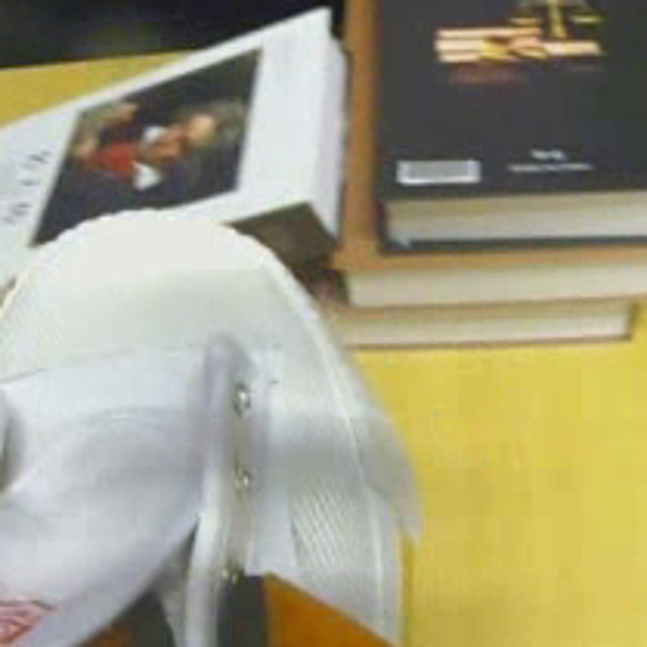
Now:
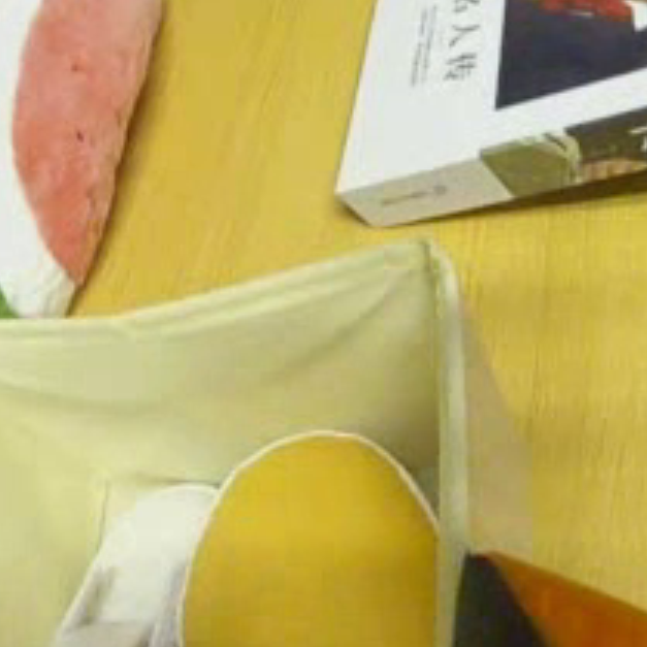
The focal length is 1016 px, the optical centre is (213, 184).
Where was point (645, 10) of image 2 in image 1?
[147, 173]
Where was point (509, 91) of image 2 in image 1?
[42, 234]
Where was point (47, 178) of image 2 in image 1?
out of view
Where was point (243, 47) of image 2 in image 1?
out of view
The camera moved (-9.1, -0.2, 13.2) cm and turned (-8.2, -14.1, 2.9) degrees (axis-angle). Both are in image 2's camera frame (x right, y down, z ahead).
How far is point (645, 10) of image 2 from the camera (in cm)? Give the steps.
Match in image 1: (147, 173)
Lens distortion: too large to triangulate
Depth ≈ 41.1 cm
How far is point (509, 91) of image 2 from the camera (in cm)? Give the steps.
Match in image 1: (42, 234)
Lens distortion: too large to triangulate
Depth ≈ 44.1 cm
